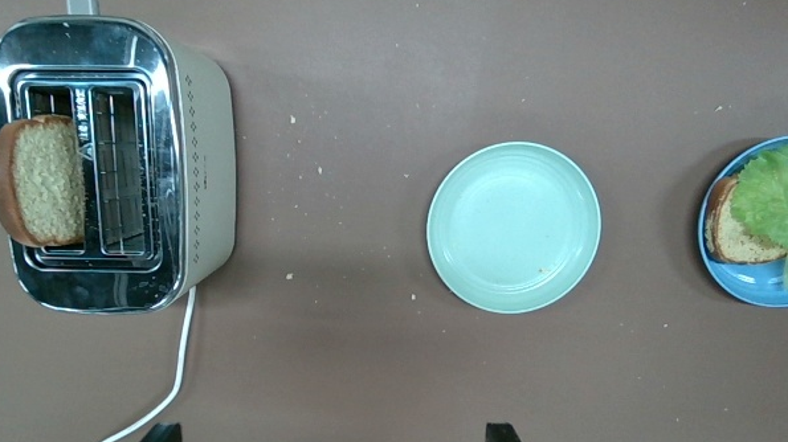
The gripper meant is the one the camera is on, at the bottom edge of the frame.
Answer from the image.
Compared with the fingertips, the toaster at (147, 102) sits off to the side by 16.8 cm to the left.
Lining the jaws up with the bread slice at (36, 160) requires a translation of 24.8 cm to the left and 10.3 cm up.
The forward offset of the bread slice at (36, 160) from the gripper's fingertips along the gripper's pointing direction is 24.0 cm.
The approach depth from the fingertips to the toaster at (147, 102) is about 26.0 cm.
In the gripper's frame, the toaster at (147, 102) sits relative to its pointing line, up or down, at 15.1 cm up.
